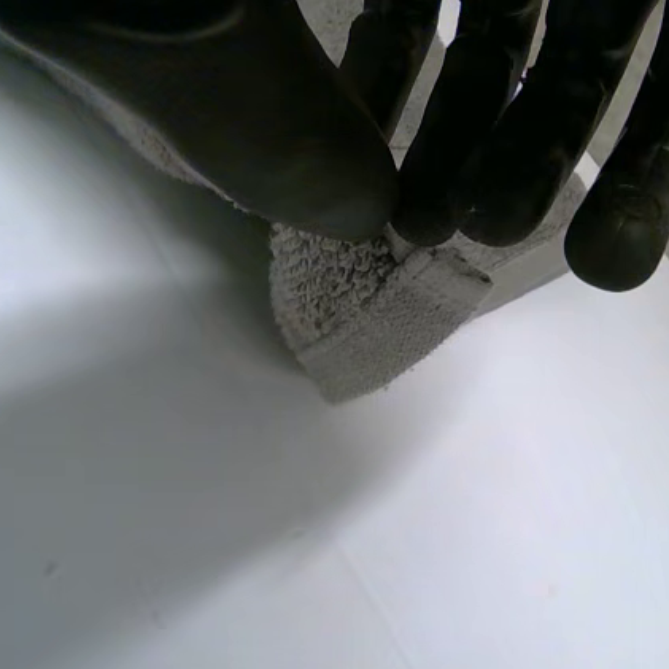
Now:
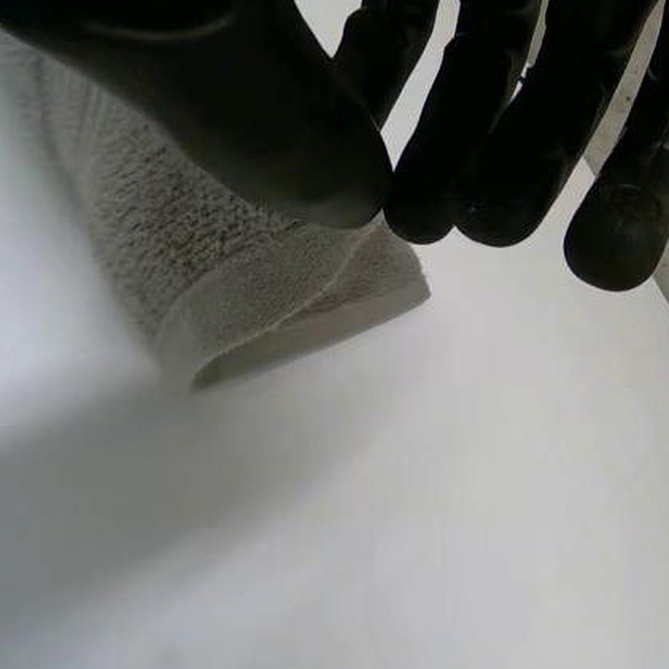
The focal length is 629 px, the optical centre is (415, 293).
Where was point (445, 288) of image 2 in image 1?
[550, 379]
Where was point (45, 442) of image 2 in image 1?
out of view
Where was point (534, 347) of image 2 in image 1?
[663, 450]
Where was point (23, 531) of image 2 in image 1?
out of view
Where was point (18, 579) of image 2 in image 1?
out of view
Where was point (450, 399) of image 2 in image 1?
[598, 551]
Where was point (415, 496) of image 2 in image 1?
out of view
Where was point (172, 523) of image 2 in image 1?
out of view
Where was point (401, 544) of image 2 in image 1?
out of view
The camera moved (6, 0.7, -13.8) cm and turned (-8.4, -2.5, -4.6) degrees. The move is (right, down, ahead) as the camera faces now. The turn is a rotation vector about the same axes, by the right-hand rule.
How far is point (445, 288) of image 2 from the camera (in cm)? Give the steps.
Match in image 1: (550, 379)
Lens distortion: small
Corrected for the turn = (550, 379) rotated by (8.4, 2.5, 4.6) degrees = (574, 298)
Disparity in x = 574 - 445 = 129 px
Pixels from centre = 574 - 415 = 159 px
Depth = (focal length * move right - pixels from centre * move ahead) / disparity = (629 * 6 - 159 * (-13.8)) / 129 = (3774 - (-2194.2)) / 129 = 5968.2 / 129 = 46.3 cm
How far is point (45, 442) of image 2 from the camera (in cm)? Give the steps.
Match in image 1: out of view, so can't triangulate
Estimated depth: about 25.0 cm
